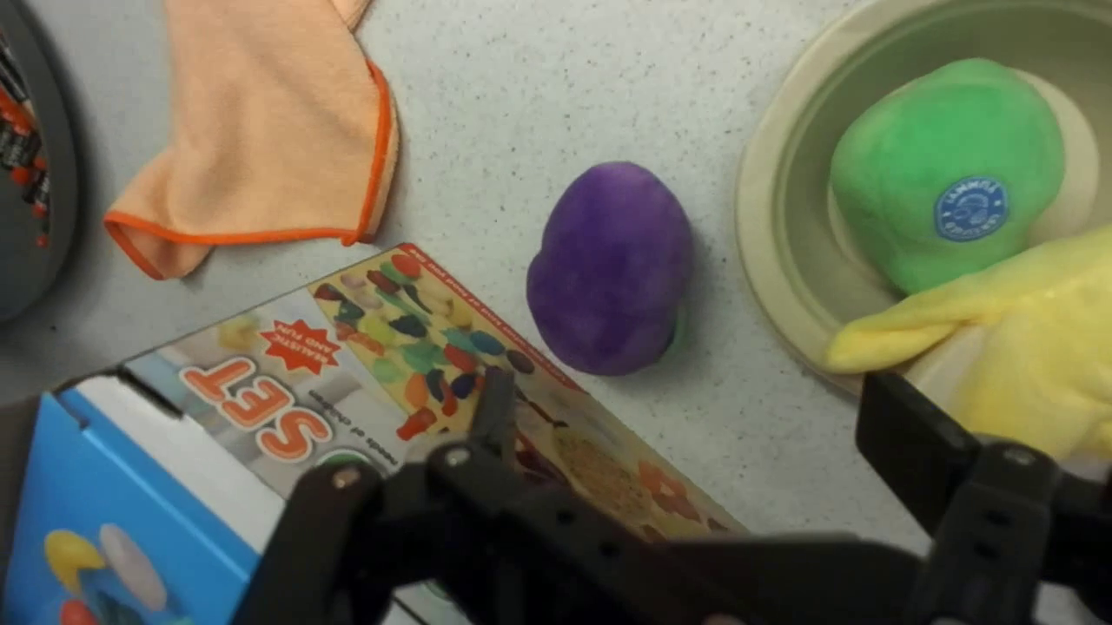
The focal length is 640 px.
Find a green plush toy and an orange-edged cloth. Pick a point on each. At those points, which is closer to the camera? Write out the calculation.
Green plush toy: at (948, 167), depth ≈ 18.4 cm
Orange-edged cloth: at (272, 172), depth ≈ 32.7 cm
Depths: 18.4 < 32.7
Answer: green plush toy
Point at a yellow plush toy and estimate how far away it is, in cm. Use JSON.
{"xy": [1032, 398], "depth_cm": 16.8}
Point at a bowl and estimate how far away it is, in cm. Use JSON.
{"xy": [897, 37], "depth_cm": 20.4}
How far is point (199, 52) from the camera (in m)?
0.304
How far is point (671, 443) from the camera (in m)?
0.312
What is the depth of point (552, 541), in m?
0.087
